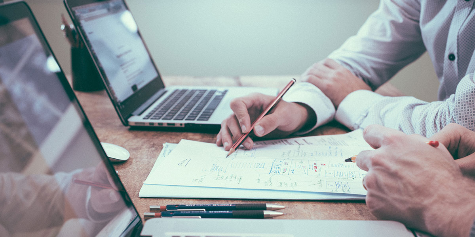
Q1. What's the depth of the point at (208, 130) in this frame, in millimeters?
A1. 539 mm

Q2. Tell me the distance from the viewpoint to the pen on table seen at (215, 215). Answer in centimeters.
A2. 33.9 cm

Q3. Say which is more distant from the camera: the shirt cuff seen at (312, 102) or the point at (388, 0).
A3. the point at (388, 0)

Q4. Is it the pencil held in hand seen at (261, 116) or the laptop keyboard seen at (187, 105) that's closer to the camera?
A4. the pencil held in hand

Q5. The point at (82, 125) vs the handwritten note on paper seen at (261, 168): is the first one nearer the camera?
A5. yep

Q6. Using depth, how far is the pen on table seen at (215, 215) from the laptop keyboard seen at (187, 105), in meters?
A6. 0.295 m

